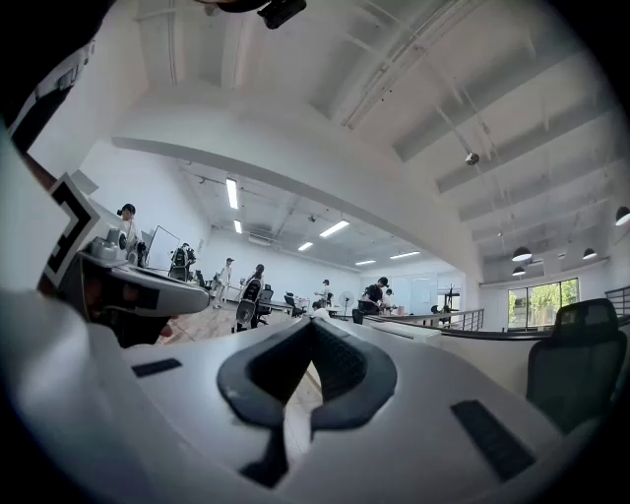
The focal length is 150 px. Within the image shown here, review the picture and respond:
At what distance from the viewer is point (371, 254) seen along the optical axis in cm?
534.6

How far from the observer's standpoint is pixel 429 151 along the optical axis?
6.359ft

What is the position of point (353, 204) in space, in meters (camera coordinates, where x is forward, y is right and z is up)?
(1.546, 0.432, 0.449)

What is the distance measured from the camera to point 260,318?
3.759 metres

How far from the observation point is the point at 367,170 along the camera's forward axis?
1.768 meters

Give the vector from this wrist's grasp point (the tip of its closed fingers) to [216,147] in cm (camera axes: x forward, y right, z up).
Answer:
(94.1, -87.6, 94.2)

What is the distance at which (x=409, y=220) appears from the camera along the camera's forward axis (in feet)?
6.421

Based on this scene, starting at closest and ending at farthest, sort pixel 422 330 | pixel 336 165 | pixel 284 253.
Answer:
pixel 422 330
pixel 336 165
pixel 284 253

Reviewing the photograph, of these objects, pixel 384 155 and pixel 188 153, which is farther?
pixel 384 155

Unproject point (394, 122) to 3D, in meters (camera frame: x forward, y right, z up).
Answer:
(1.664, 1.192, 1.831)

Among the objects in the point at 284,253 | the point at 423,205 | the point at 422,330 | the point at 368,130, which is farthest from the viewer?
the point at 284,253

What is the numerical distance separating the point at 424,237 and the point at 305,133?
7.563ft

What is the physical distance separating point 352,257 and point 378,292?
2610 millimetres

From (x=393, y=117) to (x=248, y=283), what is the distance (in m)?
3.620

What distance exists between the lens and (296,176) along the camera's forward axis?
1322 mm

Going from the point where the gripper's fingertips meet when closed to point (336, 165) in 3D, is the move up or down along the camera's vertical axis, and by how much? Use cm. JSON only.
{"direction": "up", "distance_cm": 95.7}

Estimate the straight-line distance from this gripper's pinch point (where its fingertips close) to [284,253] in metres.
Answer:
5.443

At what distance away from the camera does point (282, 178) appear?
130.6cm

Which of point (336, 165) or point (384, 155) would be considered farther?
point (384, 155)

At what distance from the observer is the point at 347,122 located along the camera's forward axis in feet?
5.505

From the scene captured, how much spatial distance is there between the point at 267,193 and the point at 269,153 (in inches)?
97.09

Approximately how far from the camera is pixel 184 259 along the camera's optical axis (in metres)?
2.740

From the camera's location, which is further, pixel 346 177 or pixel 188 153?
pixel 346 177

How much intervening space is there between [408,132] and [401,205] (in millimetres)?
1234

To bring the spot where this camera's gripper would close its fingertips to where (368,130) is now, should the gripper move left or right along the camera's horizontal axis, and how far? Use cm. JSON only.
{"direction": "right", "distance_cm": 84.3}

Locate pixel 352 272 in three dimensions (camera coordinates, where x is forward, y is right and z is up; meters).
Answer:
(5.578, 1.502, -1.029)

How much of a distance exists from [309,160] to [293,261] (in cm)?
433.3
